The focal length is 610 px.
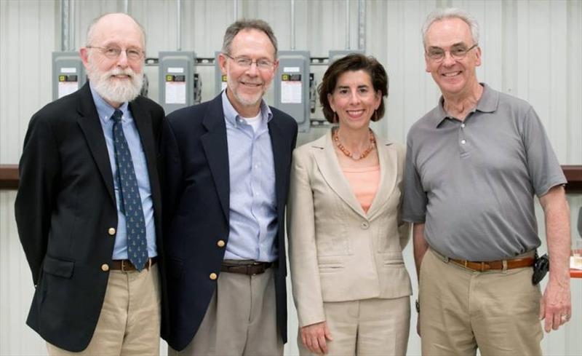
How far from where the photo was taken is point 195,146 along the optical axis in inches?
83.5

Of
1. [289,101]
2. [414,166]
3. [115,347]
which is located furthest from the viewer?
[289,101]

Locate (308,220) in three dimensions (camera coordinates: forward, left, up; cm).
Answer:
(215, -6, -15)

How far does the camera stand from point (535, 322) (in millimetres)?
2051

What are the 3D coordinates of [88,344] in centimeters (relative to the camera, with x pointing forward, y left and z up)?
(184, 61, -50)

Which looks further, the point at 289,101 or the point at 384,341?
the point at 289,101

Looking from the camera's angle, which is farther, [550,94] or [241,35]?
[550,94]

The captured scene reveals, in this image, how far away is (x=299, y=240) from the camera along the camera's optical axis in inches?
84.5

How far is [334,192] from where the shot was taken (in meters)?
2.13

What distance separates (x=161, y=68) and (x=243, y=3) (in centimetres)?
69

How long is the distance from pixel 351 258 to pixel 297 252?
19 cm

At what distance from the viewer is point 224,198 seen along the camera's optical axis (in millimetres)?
2049

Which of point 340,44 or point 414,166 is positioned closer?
point 414,166

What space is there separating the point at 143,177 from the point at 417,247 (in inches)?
41.8

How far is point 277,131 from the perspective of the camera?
7.29 ft

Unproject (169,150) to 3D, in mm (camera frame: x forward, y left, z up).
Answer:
(2117, 420, 96)

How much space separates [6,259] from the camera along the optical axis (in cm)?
394

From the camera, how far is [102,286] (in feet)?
6.03

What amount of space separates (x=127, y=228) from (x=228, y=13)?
2.28 m

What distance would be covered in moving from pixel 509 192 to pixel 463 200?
0.50ft

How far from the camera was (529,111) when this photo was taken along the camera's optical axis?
6.75ft

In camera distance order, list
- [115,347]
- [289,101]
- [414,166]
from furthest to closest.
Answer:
1. [289,101]
2. [414,166]
3. [115,347]

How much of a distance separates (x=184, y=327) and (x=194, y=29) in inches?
90.8
